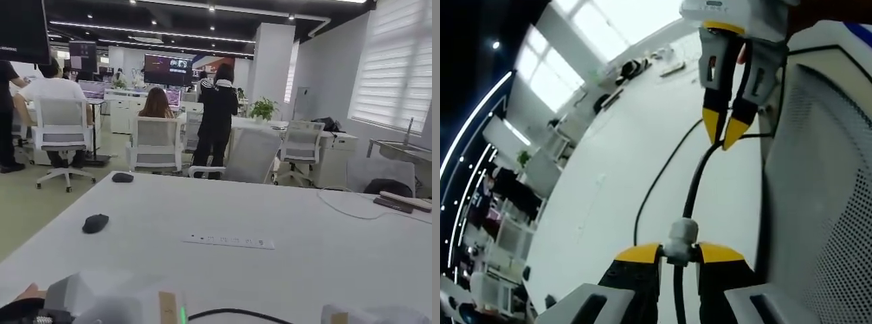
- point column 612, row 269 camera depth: 8.1 centimetres.
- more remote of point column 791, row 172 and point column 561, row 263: Point column 561, row 263.
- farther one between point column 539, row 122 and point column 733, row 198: Point column 539, row 122.
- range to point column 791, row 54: 148.6 centimetres.
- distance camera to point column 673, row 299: 27.6 centimetres.
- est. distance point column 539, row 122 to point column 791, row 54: 529.7 centimetres.
